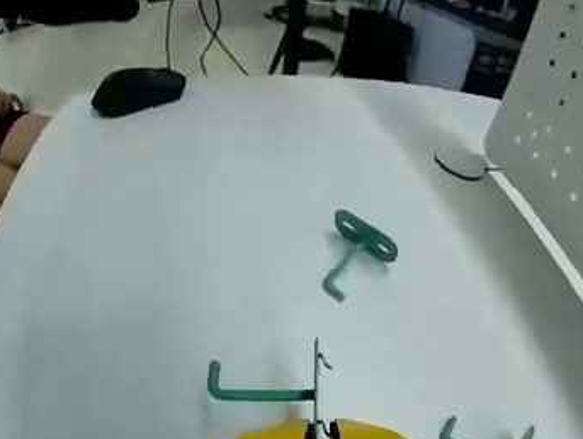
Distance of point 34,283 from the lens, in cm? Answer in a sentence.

In this image, the depth of point 34,283 is roughly 17.0 cm.

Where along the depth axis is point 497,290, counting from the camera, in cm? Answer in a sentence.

From the viewpoint of this photo, point 497,290 is 19.8 cm away.

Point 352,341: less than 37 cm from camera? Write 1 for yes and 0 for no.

1

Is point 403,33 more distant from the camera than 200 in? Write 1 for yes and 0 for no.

0

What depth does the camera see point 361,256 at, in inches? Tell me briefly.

The z-distance from the camera to point 361,256 is 8.2 in.

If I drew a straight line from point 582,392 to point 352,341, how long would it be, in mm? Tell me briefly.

Point 582,392 and point 352,341 are 150 mm apart.

